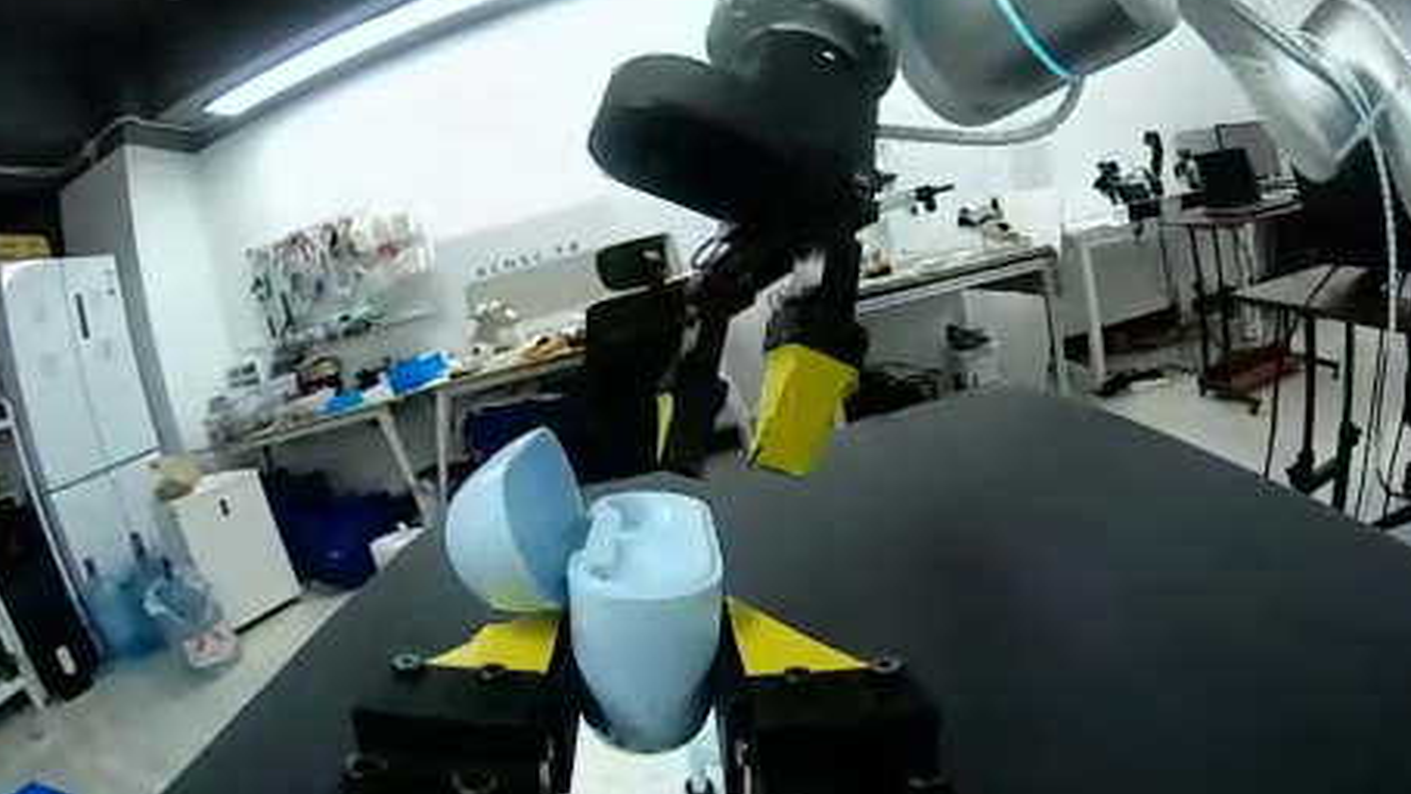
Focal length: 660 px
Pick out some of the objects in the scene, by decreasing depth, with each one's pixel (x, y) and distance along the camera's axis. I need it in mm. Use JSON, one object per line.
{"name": "blue plastic bin", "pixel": [413, 373], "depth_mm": 2818}
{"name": "white cabinet", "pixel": [103, 345], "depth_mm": 2444}
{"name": "white cabinet", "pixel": [224, 525], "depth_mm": 2204}
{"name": "black office chair", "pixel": [609, 423], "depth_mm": 2074}

